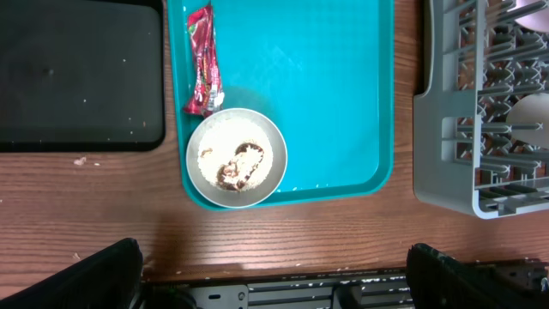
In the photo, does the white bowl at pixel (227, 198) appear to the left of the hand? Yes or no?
yes

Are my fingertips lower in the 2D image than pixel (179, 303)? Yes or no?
no

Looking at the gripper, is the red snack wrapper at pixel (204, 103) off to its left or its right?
left

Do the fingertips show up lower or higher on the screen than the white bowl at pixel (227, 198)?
lower

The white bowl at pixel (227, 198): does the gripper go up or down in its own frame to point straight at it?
down

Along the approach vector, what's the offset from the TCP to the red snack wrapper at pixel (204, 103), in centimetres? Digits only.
25.1

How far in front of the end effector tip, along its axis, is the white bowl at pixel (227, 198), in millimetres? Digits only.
216

